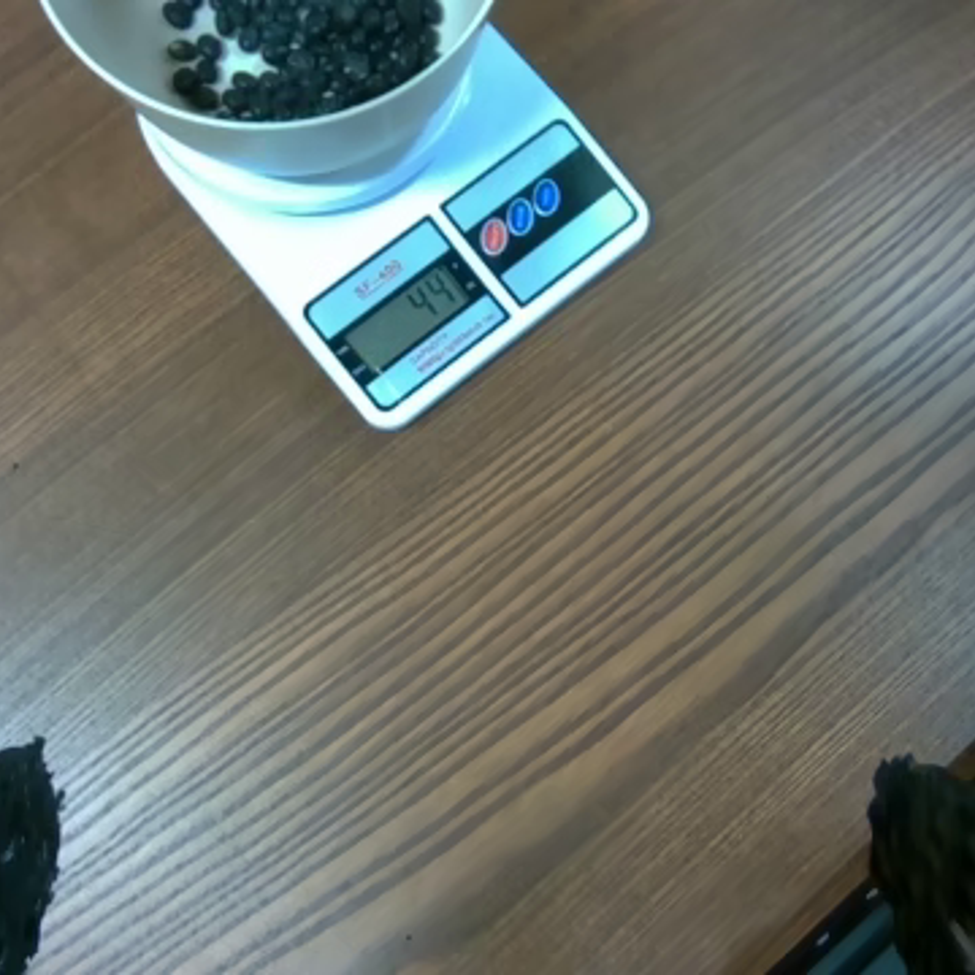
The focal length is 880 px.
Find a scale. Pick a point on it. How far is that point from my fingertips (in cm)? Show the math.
Where the fingertips would meet: at (476, 801), depth ≈ 9.5 cm
Scale: at (413, 258), depth ≈ 36.3 cm
Ahead = object depth - fingertip depth = 36.3 - 9.5 = 26.8 cm
Right of the fingertips ≈ -2.9 cm
Down from the fingertips ≈ -12.9 cm
Straight-line distance = sqrt(ahead^2 + right^2 + down^2) = sqrt(26.8^2 + (-2.9)^2 + (-12.9)^2) = 29.9 cm
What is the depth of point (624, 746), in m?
0.35
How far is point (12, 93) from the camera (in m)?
0.39
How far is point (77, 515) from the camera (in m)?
0.36
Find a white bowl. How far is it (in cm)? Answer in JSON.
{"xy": [131, 41], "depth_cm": 33.8}
